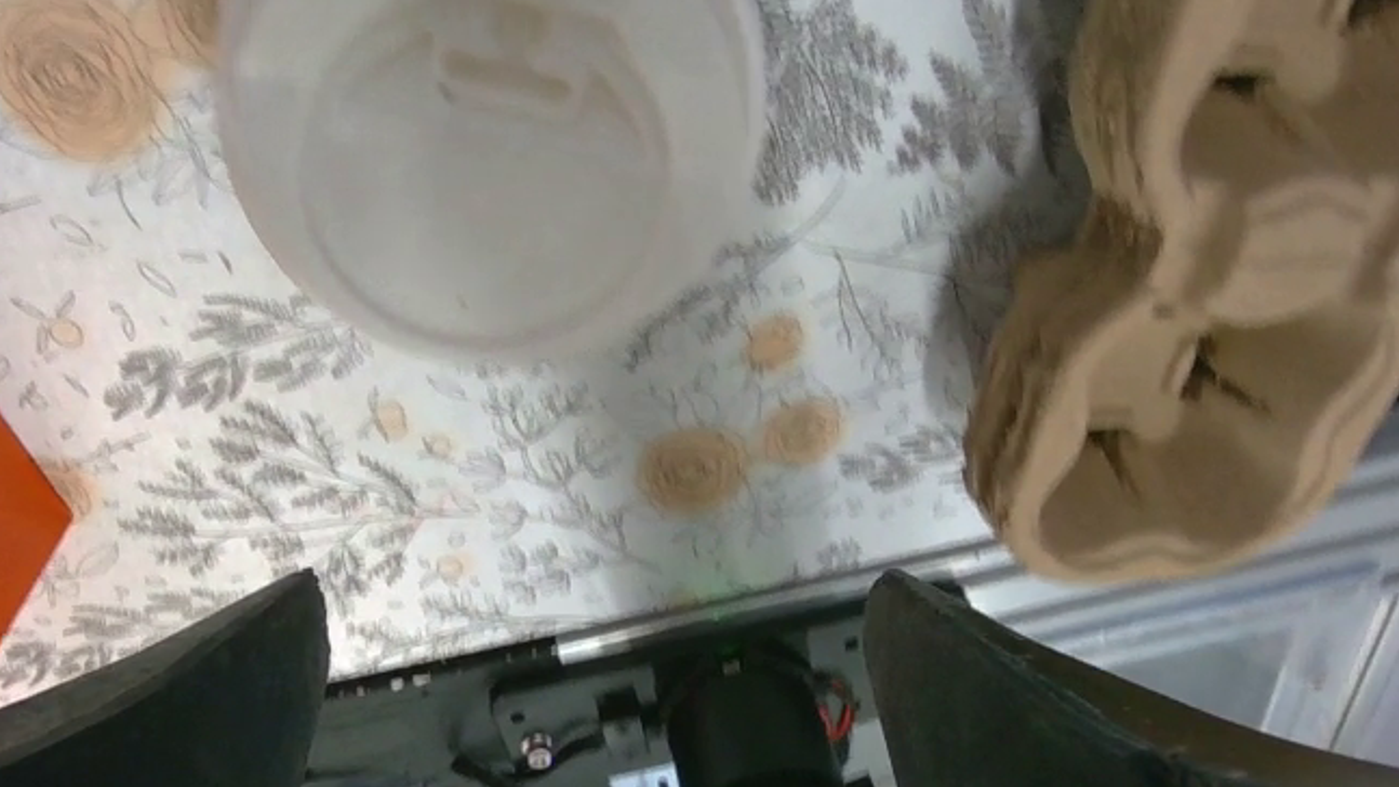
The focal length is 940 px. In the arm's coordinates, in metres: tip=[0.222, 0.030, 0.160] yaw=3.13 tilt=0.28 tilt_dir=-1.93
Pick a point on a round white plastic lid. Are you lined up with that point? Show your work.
Round white plastic lid: at (491, 96)
Going straight down, the gripper lands at: (546, 230)
Offset right in the image: about -0.011 m
Offset up in the image: about 0.066 m
Image right, in the arm's axes = (cos(yaw), sin(yaw)) = (cos(3.13), sin(3.13)) = (-1.000, 0.012)
Image up, in the arm's axes = (-sin(yaw), cos(yaw)) = (-0.012, -1.000)
Move = offset right * image right + offset up * image up = -0.011 * (-1.000, 0.012) + 0.066 * (-0.012, -1.000) = (0.010, -0.066) m
Goal = tip + move = (0.222, 0.030) + (0.010, -0.066) = (0.232, -0.036) m
Length of the move = sqrt(0.010^2 + (-0.066)^2) = 0.067 m
Lined up (within 0.02 m)? 0.067 >= 0.02, so no
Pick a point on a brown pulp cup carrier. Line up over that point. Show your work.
Brown pulp cup carrier: at (1287, 83)
Going straight down, the gripper lands at: (546, 230)
Offset right in the image: about 0.195 m
Offset up in the image: about 0.043 m
Image right, in the arm's axes = (cos(yaw), sin(yaw)) = (cos(3.13), sin(3.13)) = (-1.000, 0.012)
Image up, in the arm's axes = (-sin(yaw), cos(yaw)) = (-0.012, -1.000)
Move = offset right * image right + offset up * image up = 0.195 * (-1.000, 0.012) + 0.043 * (-0.012, -1.000) = (-0.196, -0.041) m
Goal = tip + move = (0.222, 0.030) + (-0.196, -0.041) = (0.026, -0.011) m
Length of the move = sqrt((-0.196)^2 + (-0.041)^2) = 0.200 m
Already lined up (within 0.02 m)? 0.200 >= 0.02, so no
